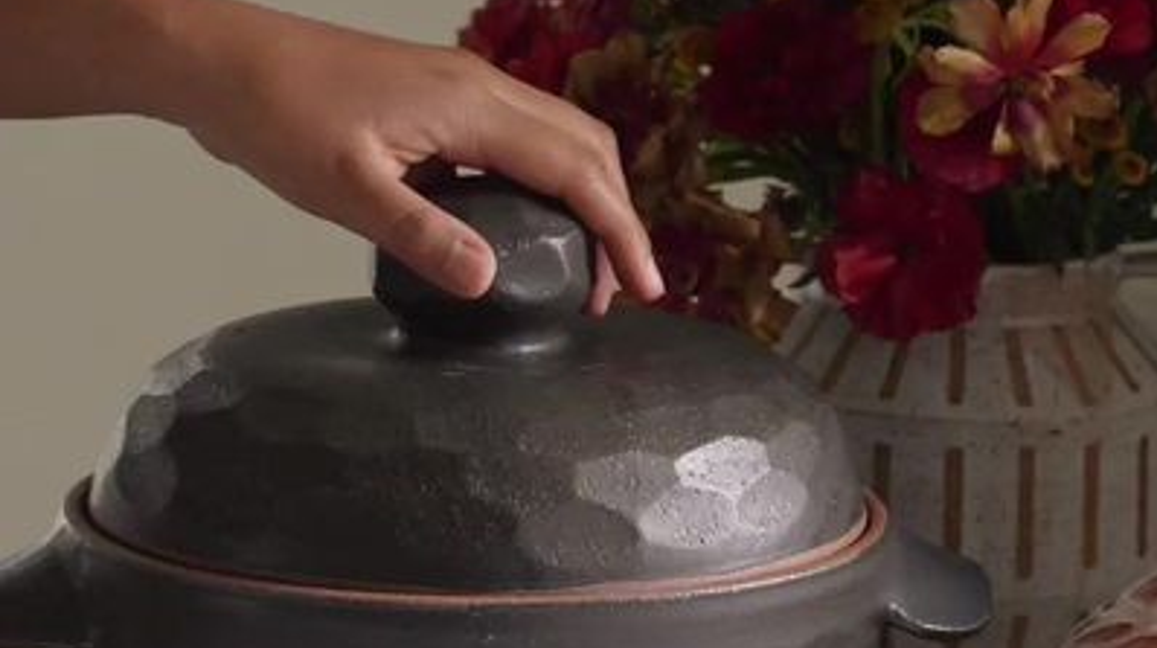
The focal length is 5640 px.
Query: how long is the thing, the pot lid seen at x=481, y=437
I need it in feet.
Result: 0.8 ft
Query: Which is the closer of the two, the white ceramic vase seen at x=1024, y=451 or the pot lid seen at x=481, y=437?
Result: the pot lid
